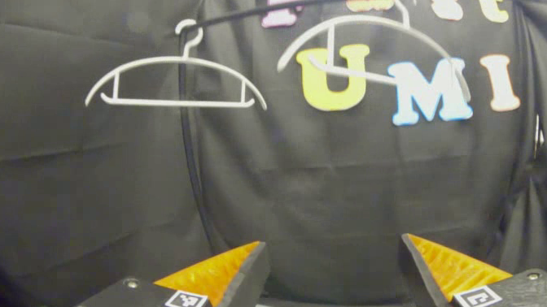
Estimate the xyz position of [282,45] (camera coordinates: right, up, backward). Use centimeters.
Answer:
(2.6, 62.1, -121.9)

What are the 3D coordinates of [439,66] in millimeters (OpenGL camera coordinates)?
(797, 468, -1008)

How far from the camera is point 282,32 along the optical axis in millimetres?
1215

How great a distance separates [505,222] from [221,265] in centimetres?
146.0

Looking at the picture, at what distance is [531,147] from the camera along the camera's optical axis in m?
0.823

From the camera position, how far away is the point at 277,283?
127.2cm

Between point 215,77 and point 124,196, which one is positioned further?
point 215,77

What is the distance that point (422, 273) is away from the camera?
11.1 cm

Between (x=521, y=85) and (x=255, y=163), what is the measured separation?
148.4cm

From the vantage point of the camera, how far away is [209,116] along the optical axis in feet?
4.200

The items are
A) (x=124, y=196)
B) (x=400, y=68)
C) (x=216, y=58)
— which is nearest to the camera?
(x=124, y=196)

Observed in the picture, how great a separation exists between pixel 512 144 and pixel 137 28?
188.7 centimetres

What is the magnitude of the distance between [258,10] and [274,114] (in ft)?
2.600

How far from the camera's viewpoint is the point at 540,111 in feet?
2.437

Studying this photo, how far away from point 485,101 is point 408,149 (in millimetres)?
511

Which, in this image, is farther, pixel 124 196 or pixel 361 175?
pixel 361 175

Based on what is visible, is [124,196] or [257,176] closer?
[124,196]

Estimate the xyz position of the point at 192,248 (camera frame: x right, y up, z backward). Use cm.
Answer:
(-40.7, -52.7, -114.3)

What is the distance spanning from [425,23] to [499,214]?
1.243 meters

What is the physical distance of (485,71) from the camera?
932mm

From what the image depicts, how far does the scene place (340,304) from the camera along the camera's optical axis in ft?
4.033

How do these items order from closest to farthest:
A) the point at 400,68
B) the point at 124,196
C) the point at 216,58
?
the point at 124,196 → the point at 400,68 → the point at 216,58

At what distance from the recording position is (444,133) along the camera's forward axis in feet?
3.335
